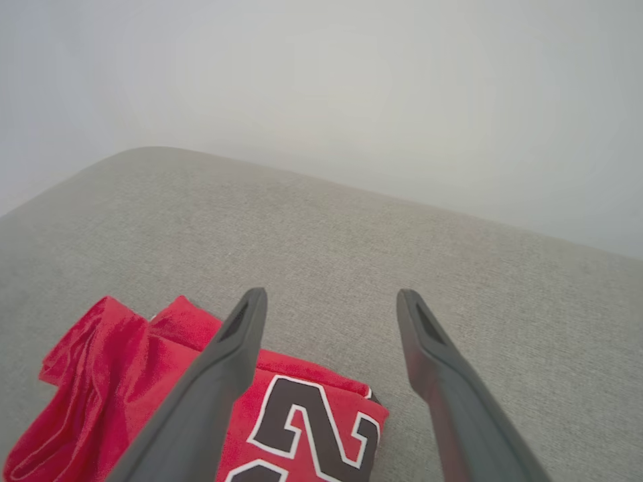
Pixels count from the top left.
**Question:** Figure out the depth difference between the spot at 240,17 and the closer spot at 333,243
Give it in mm.
**Answer:** 210 millimeters

**Question:** Figure out the depth difference between the spot at 499,171 and the closer spot at 489,66
Give it in mm.
**Answer:** 81 millimeters

**Question:** Figure out the depth difference between the spot at 638,347 and the closer spot at 93,334
Give it in mm.
**Answer:** 38 millimeters

**Question:** Report the depth value at the spot at 215,319. Give it in mm.
**Answer:** 280 millimeters

